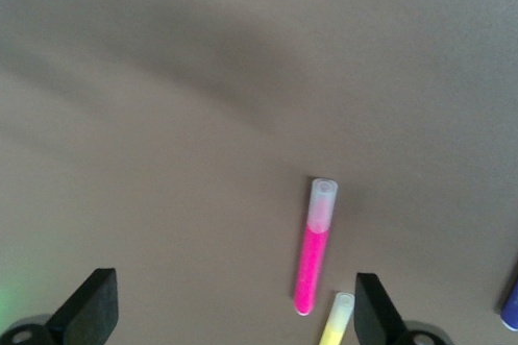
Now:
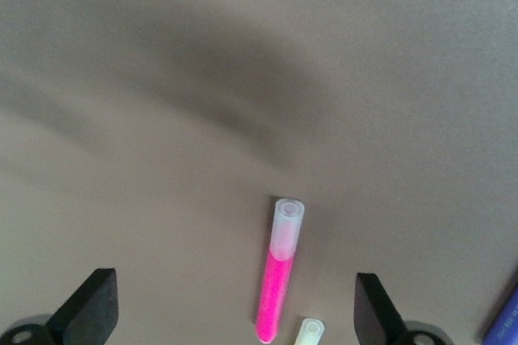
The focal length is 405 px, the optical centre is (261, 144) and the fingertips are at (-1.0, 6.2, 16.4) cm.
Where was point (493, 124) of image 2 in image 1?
[497, 106]
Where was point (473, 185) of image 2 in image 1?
[483, 161]
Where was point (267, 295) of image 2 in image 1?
[305, 267]
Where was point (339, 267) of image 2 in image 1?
[369, 240]
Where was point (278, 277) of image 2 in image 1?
[315, 250]
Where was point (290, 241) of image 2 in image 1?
[325, 215]
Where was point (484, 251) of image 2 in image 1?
[497, 222]
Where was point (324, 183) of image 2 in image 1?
[354, 163]
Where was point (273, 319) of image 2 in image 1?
[310, 291]
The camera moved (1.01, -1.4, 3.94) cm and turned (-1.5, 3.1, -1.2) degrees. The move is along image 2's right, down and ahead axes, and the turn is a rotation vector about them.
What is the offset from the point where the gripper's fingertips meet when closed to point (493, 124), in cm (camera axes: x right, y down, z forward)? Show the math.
In image 1: (497, 106)
Lens distortion: small
With the camera's turn undone = (497, 106) rotated by (1.5, -3.1, 1.2) degrees = (470, 101)
Parallax in x = 470 - 493 = -23 px
Pixels from centre = 470 - 261 = 209 px
Depth = (focal length * move right - pixels from centre * move ahead) / parallax = (405 * 1.01 - 209 * 3.94) / (-23) = (409.05 - 823.46) / (-23) = -414.41 / (-23) = 18.0 cm
Right of the camera = (x - centre x) * depth / focal length = (493 - 261) * 18.0 / 405 = 10.3 cm
Down from the camera = (y - centre y) * depth / focal length = (124 - 144) * 18.0 / 405 = -0.9 cm
From the fingertips = (right, down, depth) - fingertips = (10.3, -0.9, 18.0) - (-1.0, 6.2, 16.4) = (11.3, -7.1, 1.6) cm
Between the fingers? no
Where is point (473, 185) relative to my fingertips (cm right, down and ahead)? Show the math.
In image 1: (483, 161)
Lens distortion: small
With the camera's turn undone = (483, 161) rotated by (1.5, -3.1, 1.2) degrees = (455, 154)
Parallax in y = 154 - 185 = -31 px
Pixels from centre = 154 - 144 = 10 px
Depth = (focal length * move down - pixels from centre * move ahead) / parallax = (405 * (-1.4) - 10 * 3.94) / (-31) = (-567 - 39.4) / (-31) = -606.4 / (-31) = 19.6 cm
Right of the camera = (x - centre x) * depth / focal length = (473 - 261) * 19.6 / 405 = 10.3 cm
Down from the camera = (y - centre y) * depth / focal length = (185 - 144) * 19.6 / 405 = 2.0 cm
From the fingertips = (right, down, depth) - fingertips = (10.3, 2.0, 19.6) - (-1.0, 6.2, 16.4) = (11.3, -4.2, 3.2) cm
Between the fingers? no
